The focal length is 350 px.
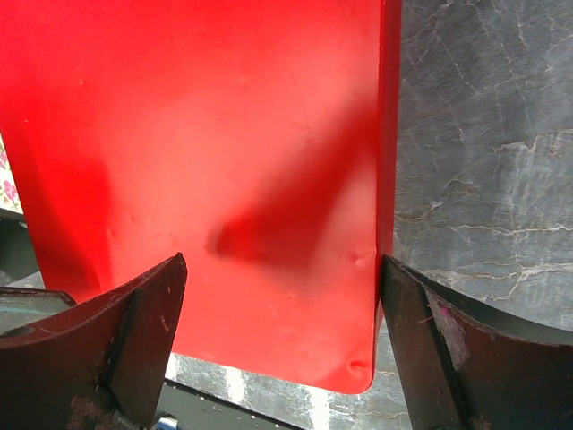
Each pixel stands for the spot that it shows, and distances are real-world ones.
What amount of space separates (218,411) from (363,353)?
22.9 cm

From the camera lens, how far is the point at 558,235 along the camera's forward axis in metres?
0.161

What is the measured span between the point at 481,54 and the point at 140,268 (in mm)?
188

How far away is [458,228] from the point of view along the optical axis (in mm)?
178

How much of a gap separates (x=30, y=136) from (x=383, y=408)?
0.883ft

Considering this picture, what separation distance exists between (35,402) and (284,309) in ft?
0.327

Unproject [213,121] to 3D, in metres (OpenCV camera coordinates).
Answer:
(-0.027, -0.036, 0.133)

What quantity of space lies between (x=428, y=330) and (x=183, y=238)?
0.355ft

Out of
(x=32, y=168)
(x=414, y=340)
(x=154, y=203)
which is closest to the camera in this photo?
(x=414, y=340)

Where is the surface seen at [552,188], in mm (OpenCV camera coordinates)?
(121, -12, 156)

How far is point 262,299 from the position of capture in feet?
0.502

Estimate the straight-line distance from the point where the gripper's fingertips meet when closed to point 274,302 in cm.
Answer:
1.7

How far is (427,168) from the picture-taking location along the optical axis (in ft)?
0.574

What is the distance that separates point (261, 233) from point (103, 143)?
8.6cm

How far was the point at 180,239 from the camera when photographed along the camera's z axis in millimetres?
160

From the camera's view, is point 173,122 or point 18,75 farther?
point 18,75

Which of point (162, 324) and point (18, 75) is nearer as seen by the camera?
point (162, 324)

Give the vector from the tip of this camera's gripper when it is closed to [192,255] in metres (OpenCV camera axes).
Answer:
(-0.041, -0.002, 0.011)

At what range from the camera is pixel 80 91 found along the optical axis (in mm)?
155

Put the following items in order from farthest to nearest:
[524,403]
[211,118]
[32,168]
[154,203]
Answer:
[32,168] > [154,203] > [211,118] > [524,403]

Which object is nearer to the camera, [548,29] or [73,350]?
[73,350]

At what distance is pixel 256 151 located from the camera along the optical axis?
130mm

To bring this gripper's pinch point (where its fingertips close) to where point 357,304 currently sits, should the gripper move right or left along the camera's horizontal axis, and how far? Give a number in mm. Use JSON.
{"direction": "right", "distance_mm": 30}

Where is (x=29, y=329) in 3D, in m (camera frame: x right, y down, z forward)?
(-0.056, 0.025, 0.076)

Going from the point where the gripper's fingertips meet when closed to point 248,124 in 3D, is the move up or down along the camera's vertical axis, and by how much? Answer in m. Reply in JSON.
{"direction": "up", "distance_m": 0.054}

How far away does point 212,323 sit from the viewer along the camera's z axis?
0.560 feet

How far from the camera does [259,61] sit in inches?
4.74
